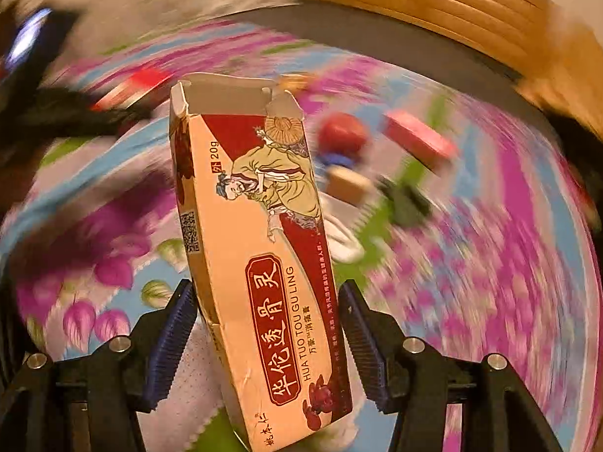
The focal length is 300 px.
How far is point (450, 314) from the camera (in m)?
0.272
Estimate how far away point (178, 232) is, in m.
0.337
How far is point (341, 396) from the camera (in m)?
0.113
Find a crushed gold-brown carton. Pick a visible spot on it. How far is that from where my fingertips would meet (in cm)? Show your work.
Where the fingertips would meet: at (269, 291), depth ≈ 12.9 cm
Crushed gold-brown carton: at (250, 211), depth ≈ 11.2 cm
Forward = object depth - fingertip depth = 11.2 - 12.9 = -1.7 cm
Right of the fingertips ≈ -0.7 cm
Down from the fingertips ≈ -3.5 cm
Total distance = √(forward² + right² + down²) = √((-1.7)² + (-0.7)² + (-3.5)²) = 4.0 cm
